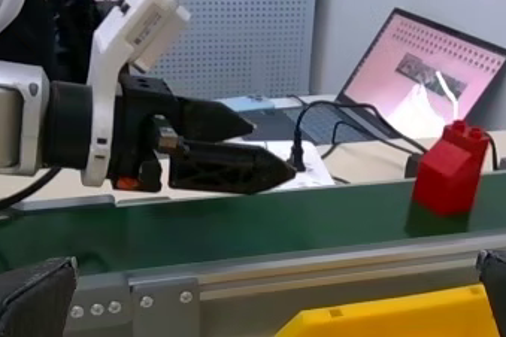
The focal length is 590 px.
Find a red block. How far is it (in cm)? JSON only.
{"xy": [451, 167], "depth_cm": 39.5}
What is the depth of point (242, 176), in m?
0.339
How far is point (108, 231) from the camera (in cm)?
38.0
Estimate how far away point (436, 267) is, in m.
0.386
